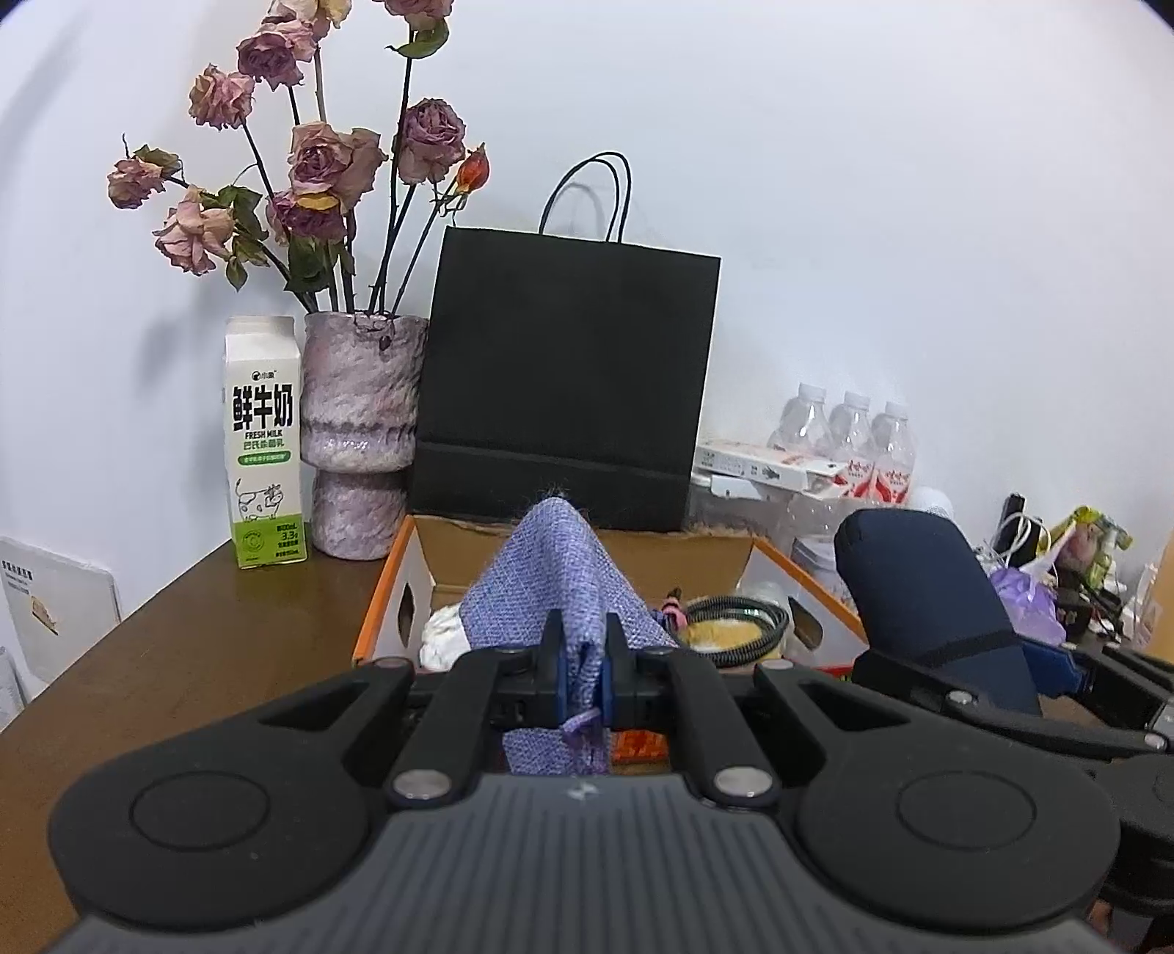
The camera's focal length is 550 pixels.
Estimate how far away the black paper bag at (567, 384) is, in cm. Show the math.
Actual span ≈ 25.0 cm
Edge pixels: (423, 364), (701, 403)
Span in pixels = √((701 - 423)² + (403 - 364)²) = 281 px
Distance from the camera = focal length · actual span / span in pixels = 550 · 25.0 / 281 = 48.9 cm
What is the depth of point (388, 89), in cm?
47.9
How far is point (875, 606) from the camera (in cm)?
16.4
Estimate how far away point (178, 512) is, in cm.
60.1
